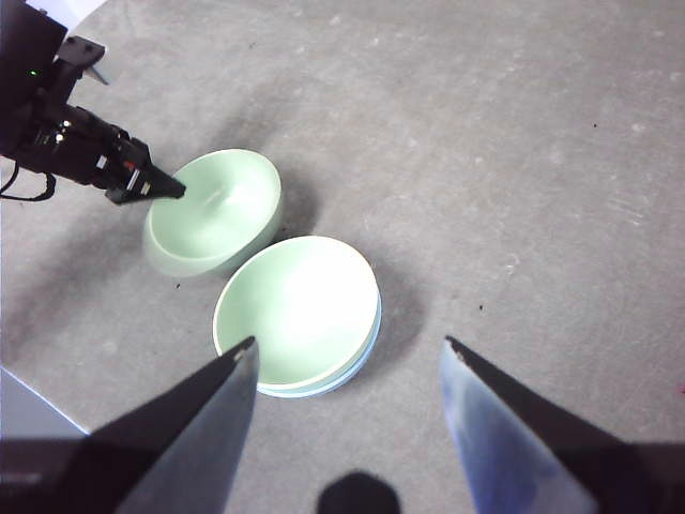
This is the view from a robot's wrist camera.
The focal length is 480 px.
Q: What distance separates the loose bowl at (214, 226) from the camera, in mm? A rough figure will do. Answer in JSON.
A: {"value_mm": 527}
Q: What distance separates the spot at pixel (27, 151) from the camera, in mm? A rough figure will do. Answer in JSON.
A: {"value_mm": 379}
Q: What distance separates the spot at pixel (591, 32) from the camera, in mm? A rough figure will do. Answer in JSON.
A: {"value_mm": 566}
Q: What distance separates the spot at pixel (328, 66) from the camera, in mm? A rough figure will do. Answer in JSON.
A: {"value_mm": 625}
Q: What distance separates the spot at pixel (340, 444) from the camera, in mm? A rough figure will do. Answer in JSON.
A: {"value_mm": 389}
Q: What distance separates the spot at pixel (249, 328) from the camera, in mm? A rough figure will do. Answer in JSON.
A: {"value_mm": 413}
